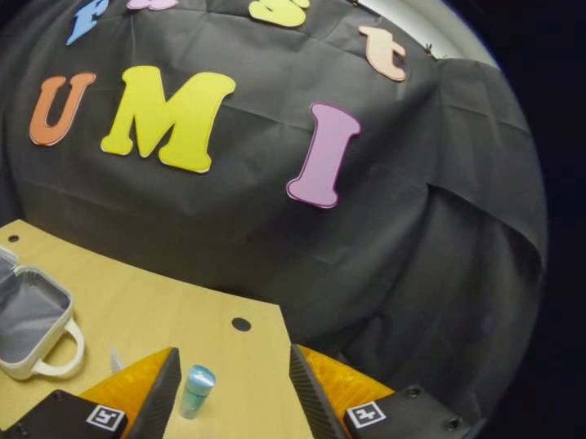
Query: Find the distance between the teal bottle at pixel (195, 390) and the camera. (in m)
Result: 0.270 m
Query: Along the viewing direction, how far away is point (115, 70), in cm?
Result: 56.4 cm
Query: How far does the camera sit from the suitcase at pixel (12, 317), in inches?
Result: 10.6 in
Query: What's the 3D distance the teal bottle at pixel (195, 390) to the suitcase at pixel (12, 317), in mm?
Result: 427 mm
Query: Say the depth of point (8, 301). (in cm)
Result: 29.1 cm
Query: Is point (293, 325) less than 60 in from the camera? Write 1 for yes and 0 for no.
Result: 1
